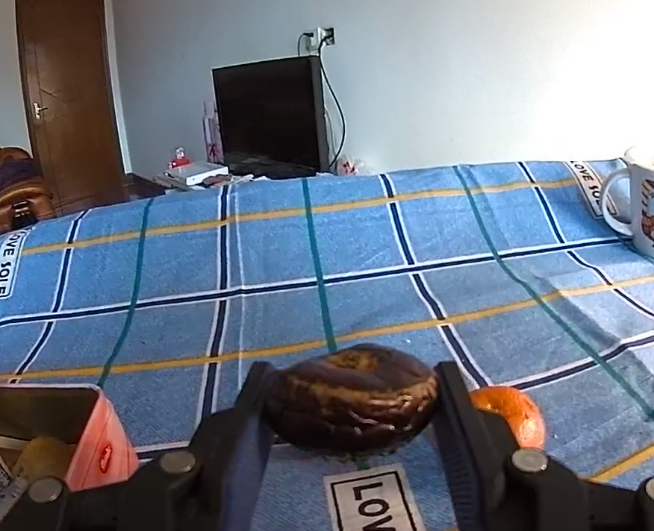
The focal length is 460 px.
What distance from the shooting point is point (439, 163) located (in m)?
1.46

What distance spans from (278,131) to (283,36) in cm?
46.8

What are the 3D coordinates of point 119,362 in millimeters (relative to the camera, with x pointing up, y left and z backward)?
(-67, 144, -288)

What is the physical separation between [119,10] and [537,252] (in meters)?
4.23

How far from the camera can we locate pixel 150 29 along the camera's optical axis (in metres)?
2.90

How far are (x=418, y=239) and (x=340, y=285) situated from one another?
8.6 cm

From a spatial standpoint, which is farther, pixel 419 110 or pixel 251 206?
pixel 419 110

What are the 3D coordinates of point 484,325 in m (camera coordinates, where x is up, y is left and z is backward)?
(-0.041, -0.106, -0.296)

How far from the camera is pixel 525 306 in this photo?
30.9 centimetres

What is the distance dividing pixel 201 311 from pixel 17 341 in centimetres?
16.8

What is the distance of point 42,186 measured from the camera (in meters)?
2.81

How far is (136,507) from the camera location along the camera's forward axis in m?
0.07

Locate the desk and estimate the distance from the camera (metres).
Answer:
[292, 286], 0.363 metres

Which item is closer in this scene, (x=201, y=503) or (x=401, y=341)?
(x=201, y=503)

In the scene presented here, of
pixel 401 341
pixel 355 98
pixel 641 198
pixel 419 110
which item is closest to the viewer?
pixel 401 341

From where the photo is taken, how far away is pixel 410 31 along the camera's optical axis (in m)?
1.34

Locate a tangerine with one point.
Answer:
(509,412)

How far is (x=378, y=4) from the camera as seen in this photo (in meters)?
1.39

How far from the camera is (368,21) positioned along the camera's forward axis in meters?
1.45
